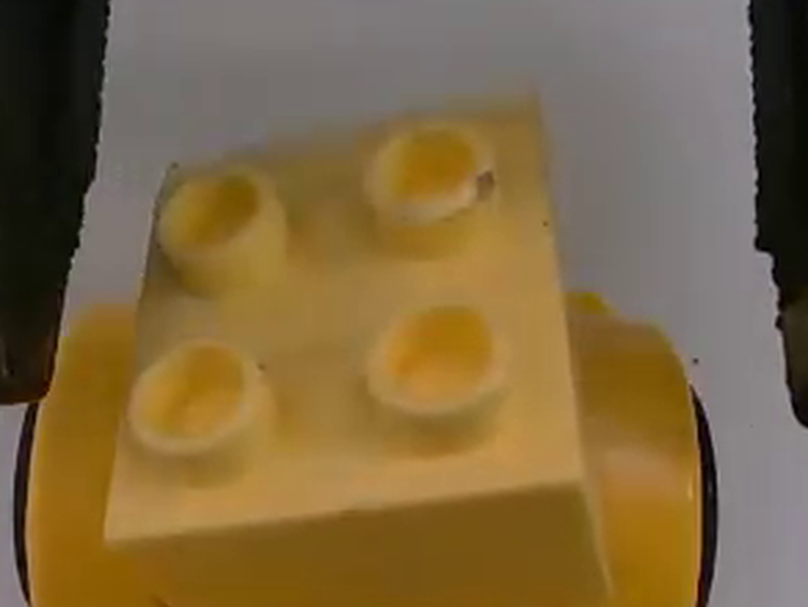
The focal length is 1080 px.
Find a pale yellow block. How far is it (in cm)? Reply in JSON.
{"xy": [357, 354], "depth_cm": 7.8}
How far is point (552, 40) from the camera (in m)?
0.169
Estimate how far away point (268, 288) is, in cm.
8.2
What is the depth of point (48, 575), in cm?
8.8
